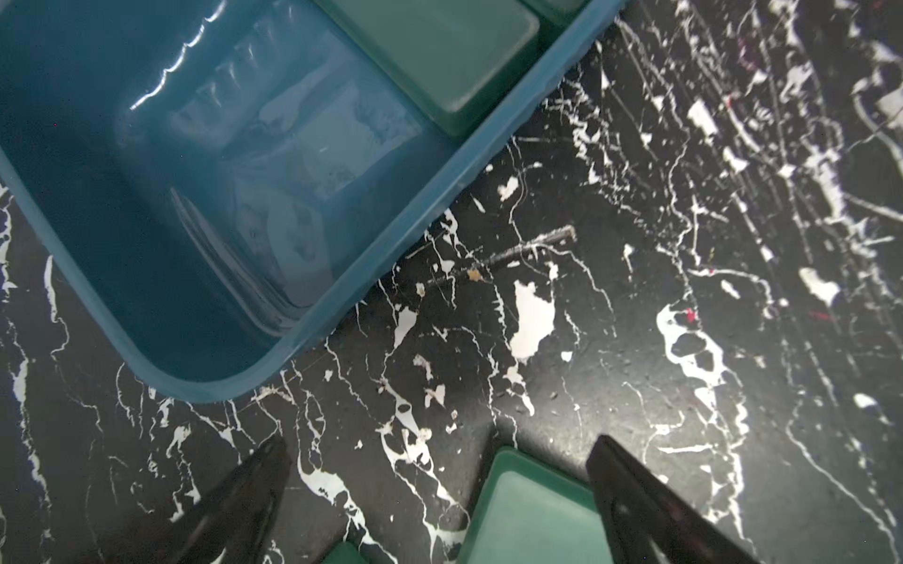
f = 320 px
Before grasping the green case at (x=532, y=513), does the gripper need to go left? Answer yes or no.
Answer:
No
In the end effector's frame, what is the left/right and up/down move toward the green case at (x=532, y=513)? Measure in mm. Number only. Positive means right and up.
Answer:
(42, -72)
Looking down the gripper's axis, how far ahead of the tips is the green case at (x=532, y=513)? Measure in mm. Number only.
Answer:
22
